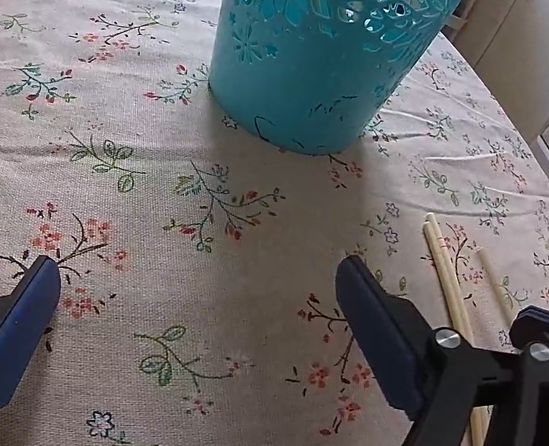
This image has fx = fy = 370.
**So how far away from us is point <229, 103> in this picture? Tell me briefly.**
190 mm from the camera.

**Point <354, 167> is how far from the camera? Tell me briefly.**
Point <354, 167> sits about 210 mm away.

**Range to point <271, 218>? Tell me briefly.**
Roughly 169 mm.

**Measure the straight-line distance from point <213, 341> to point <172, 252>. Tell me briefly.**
It comes to 38 mm.

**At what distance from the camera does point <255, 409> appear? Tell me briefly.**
Maybe 121 mm.

